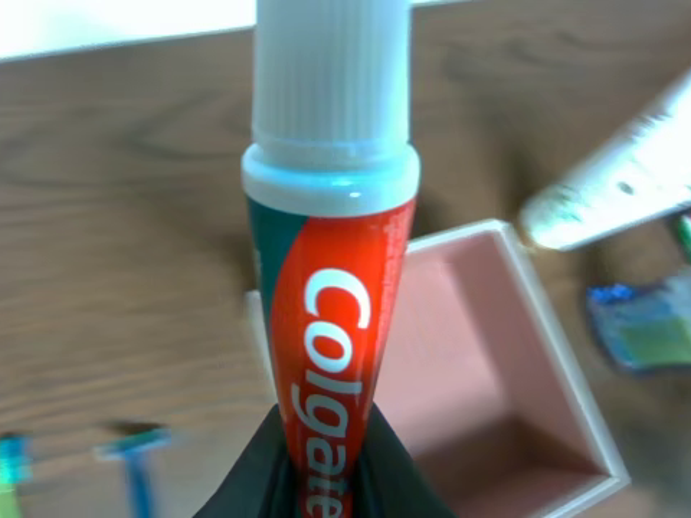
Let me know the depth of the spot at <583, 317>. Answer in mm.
456 mm
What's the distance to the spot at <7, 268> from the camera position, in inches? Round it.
13 in
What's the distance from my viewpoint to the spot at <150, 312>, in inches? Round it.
14 in
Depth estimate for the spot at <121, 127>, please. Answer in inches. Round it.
16 in
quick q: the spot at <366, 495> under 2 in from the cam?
no
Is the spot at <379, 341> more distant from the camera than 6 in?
no
